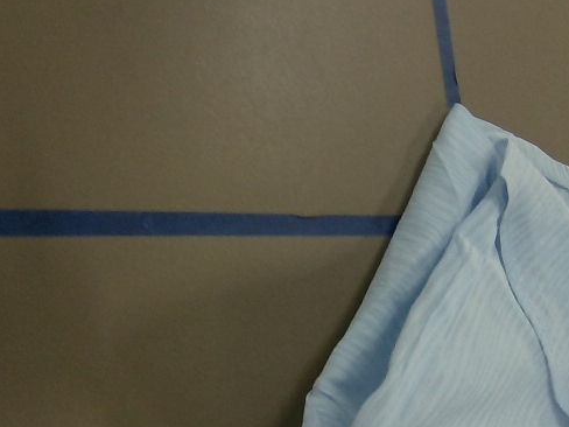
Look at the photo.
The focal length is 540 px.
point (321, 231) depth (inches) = 9.4
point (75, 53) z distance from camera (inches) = 8.4
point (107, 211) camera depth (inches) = 8.1
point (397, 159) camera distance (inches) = 10.2
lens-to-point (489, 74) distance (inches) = 11.6
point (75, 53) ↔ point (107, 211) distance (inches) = 2.5
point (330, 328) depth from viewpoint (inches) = 9.1
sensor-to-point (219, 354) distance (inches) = 8.3
